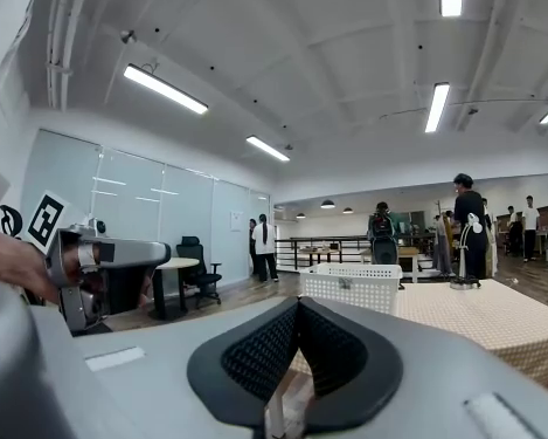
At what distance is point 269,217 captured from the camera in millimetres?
5110

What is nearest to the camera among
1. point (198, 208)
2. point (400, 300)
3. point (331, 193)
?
point (400, 300)

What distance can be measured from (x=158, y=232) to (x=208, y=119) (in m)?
2.478

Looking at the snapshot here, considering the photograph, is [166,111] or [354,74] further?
[166,111]

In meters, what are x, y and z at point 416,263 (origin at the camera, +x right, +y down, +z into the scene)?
(2.142, 0.729, 2.151)

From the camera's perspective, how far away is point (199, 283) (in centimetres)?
259.1

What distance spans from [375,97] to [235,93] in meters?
2.635

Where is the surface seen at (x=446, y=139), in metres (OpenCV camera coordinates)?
(3.789, -1.735, 2.560)

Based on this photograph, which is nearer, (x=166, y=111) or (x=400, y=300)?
(x=400, y=300)

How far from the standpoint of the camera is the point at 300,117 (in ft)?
11.335

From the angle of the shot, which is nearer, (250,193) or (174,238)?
(174,238)

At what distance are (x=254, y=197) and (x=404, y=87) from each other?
4126mm

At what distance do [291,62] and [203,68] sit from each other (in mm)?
1415

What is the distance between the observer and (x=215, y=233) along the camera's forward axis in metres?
3.663

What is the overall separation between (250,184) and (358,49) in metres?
3.656

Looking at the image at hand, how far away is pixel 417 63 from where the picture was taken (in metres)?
1.525

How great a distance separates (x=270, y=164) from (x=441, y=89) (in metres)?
4.490

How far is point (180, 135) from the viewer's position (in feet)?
10.016

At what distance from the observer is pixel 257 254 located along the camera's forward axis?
13.740 ft

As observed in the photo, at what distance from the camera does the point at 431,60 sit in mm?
1356

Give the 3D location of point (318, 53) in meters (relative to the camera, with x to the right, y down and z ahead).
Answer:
(0.566, -2.422, 1.893)

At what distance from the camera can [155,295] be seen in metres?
2.120

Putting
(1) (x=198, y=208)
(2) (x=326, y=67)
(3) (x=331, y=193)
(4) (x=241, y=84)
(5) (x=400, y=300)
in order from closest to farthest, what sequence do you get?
(5) (x=400, y=300)
(2) (x=326, y=67)
(4) (x=241, y=84)
(1) (x=198, y=208)
(3) (x=331, y=193)
